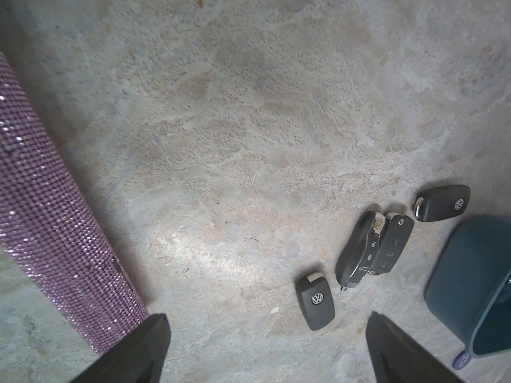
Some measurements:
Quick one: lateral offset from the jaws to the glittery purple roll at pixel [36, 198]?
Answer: 11.1 cm left
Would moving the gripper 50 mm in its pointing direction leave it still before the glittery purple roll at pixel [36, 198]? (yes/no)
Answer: no
